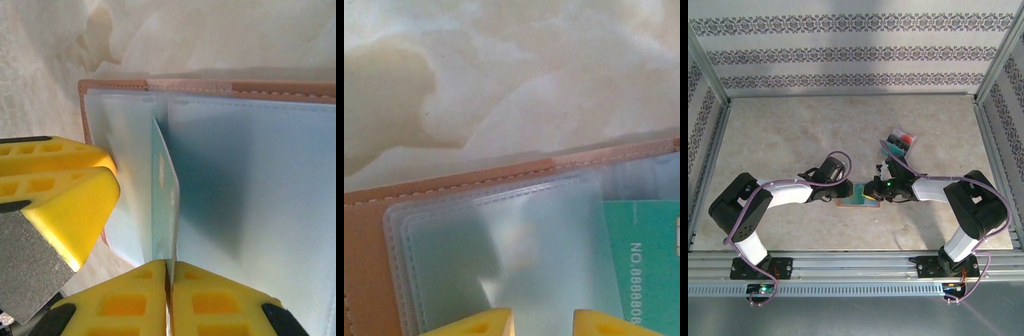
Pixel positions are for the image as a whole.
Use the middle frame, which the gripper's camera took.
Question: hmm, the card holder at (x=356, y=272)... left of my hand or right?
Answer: left

